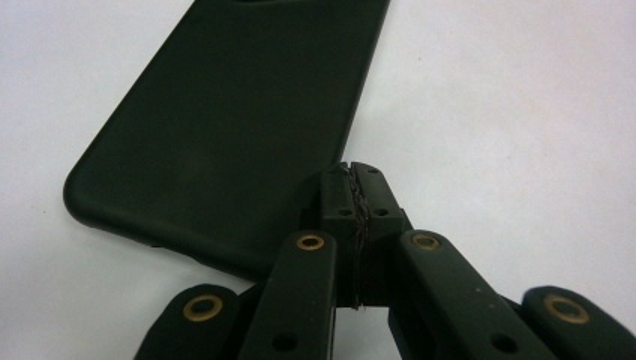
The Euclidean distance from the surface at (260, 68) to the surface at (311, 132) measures 3cm.
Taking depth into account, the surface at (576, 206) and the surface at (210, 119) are 14cm apart.
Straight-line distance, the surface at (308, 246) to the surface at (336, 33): 10cm.
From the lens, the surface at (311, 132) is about 11cm away.
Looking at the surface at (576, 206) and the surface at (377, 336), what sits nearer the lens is the surface at (377, 336).
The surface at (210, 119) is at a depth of 11cm.
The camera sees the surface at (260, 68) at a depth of 12cm.
